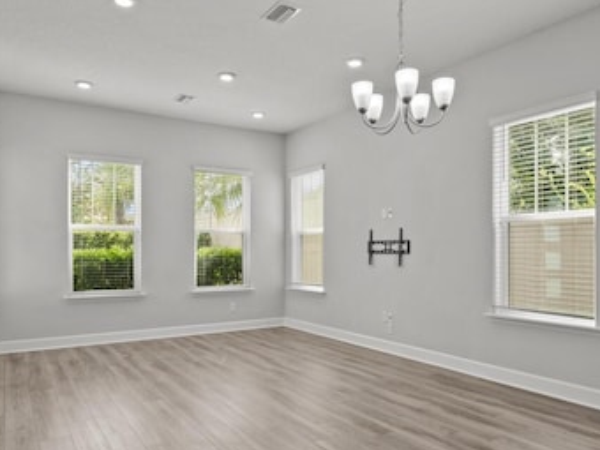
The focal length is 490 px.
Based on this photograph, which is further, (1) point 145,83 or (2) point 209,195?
(2) point 209,195

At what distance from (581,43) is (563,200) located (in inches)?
48.5

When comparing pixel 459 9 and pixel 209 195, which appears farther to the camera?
pixel 209 195

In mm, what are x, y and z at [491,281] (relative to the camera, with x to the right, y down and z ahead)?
(1780, 533, 4516)

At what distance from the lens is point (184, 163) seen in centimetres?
693

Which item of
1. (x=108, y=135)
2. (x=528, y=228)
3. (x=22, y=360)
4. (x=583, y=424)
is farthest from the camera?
(x=108, y=135)

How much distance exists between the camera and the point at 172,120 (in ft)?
22.6

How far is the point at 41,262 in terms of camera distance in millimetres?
5895

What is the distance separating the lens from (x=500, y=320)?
439 centimetres

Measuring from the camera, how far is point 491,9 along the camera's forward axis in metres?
3.85

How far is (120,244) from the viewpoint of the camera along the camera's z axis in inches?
255

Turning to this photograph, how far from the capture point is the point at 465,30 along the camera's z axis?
4222mm

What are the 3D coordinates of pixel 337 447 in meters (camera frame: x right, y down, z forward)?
(0.23, 1.36, 2.92)

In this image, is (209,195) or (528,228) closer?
(528,228)

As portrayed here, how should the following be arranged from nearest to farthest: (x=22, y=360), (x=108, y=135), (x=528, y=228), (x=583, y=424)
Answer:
(x=583, y=424)
(x=528, y=228)
(x=22, y=360)
(x=108, y=135)

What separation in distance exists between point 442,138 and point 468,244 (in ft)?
3.74

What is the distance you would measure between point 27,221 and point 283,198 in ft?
11.8

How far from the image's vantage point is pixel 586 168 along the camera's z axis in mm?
3877

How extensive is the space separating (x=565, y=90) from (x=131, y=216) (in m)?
5.19

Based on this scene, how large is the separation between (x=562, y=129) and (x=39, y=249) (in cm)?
574

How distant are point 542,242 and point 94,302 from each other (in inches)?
206

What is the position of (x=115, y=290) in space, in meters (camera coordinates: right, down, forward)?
(-2.43, 0.87, 6.36)

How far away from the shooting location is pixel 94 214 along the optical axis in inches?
248
